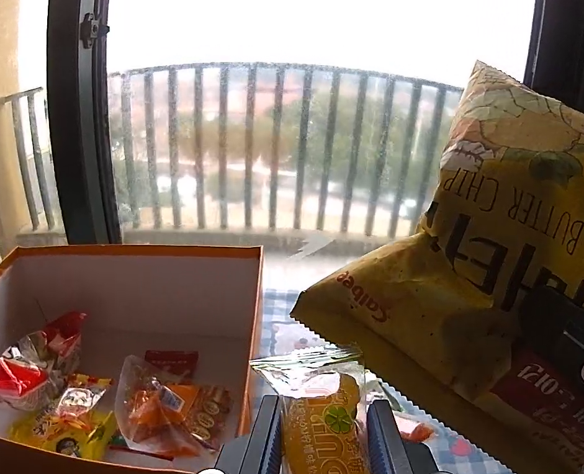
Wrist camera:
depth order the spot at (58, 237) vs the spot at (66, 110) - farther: the spot at (58, 237)
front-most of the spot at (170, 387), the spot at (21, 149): the spot at (170, 387)
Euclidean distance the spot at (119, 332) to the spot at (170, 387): 15.7 cm
